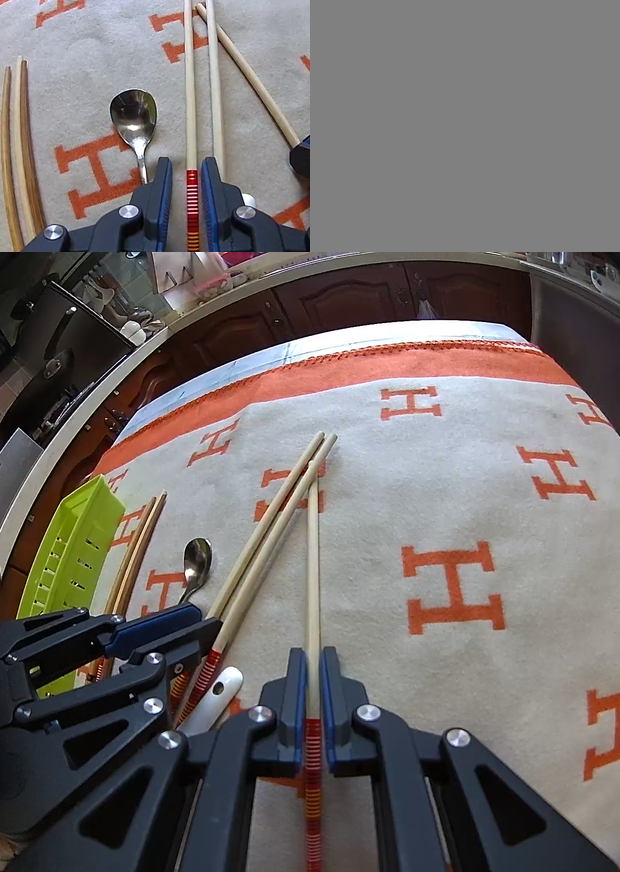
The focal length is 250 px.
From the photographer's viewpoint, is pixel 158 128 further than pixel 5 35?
No

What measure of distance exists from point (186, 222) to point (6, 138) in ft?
0.404

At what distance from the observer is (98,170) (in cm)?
13.3

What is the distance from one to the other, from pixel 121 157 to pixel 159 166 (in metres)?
0.029

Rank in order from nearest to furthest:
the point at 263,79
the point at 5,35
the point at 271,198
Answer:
the point at 271,198 → the point at 263,79 → the point at 5,35

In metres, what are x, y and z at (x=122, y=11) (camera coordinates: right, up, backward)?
(-0.026, 0.086, -0.169)

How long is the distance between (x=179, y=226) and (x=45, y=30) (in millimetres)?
170

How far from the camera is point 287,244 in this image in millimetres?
64

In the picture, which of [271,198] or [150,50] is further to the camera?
[150,50]

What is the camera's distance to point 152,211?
84 mm

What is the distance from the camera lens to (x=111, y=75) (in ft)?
0.496

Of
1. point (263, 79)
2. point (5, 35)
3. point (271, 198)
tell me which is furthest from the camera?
point (5, 35)

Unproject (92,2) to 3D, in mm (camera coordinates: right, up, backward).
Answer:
(-53, 98, -175)

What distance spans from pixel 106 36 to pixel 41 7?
8.0 cm

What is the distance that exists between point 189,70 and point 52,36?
109 millimetres

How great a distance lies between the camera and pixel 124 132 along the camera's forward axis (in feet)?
0.438

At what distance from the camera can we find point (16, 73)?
155 millimetres

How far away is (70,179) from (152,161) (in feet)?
0.159

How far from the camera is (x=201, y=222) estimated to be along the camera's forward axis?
0.118 meters

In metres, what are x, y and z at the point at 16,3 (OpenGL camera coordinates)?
(-0.140, 0.114, -0.189)

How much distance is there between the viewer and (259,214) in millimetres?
75

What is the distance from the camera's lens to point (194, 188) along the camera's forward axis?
120mm
